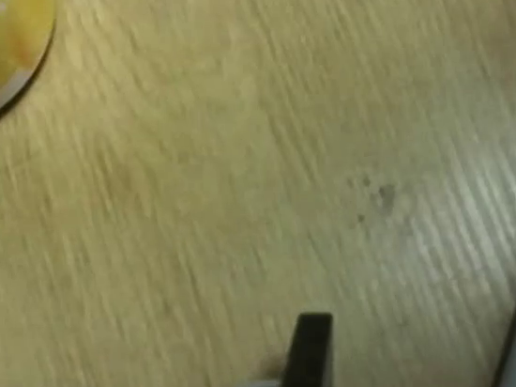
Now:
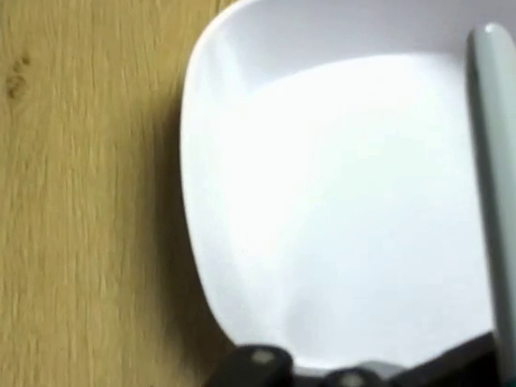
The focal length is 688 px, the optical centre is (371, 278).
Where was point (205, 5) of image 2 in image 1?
out of view
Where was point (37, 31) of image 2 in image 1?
out of view
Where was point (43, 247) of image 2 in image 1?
out of view
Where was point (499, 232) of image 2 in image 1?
moved
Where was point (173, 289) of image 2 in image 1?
out of view
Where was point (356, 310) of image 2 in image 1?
out of view
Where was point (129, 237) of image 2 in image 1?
out of view
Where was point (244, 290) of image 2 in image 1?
out of view
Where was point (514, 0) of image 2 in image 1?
out of view
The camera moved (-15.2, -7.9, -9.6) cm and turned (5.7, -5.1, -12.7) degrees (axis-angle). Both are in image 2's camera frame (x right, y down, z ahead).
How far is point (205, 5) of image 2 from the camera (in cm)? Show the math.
Match in image 1: out of view, so can't triangulate
Estimated depth ≈ 37.1 cm
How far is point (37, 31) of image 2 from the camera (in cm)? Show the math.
Match in image 1: out of view, so can't triangulate
Estimated depth ≈ 36.7 cm
